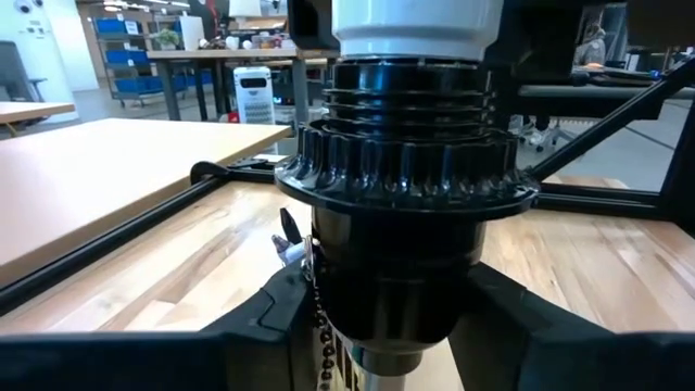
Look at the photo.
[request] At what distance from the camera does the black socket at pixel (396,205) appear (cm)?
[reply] Looks like 6.6 cm.
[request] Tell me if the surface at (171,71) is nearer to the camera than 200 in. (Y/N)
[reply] Y.
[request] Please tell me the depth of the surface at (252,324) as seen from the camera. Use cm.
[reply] The camera is 6.0 cm from the surface at (252,324).
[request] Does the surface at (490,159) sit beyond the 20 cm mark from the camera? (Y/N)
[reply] N.
